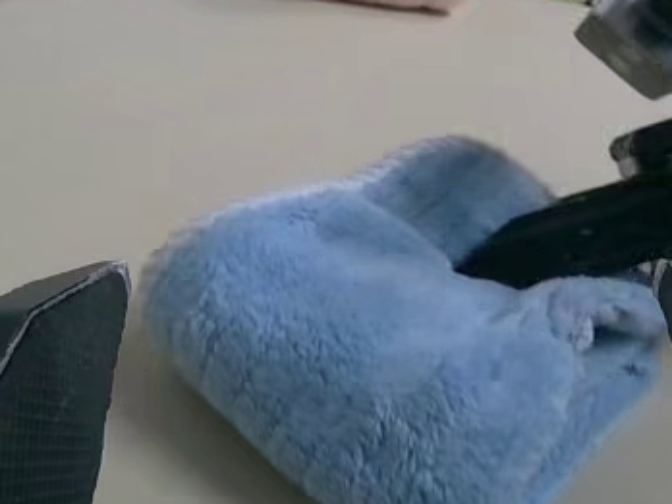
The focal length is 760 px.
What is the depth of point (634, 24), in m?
0.244
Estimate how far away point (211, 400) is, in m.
0.193
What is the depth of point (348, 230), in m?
0.237
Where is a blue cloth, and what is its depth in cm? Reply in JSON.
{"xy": [431, 400], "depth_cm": 17.5}
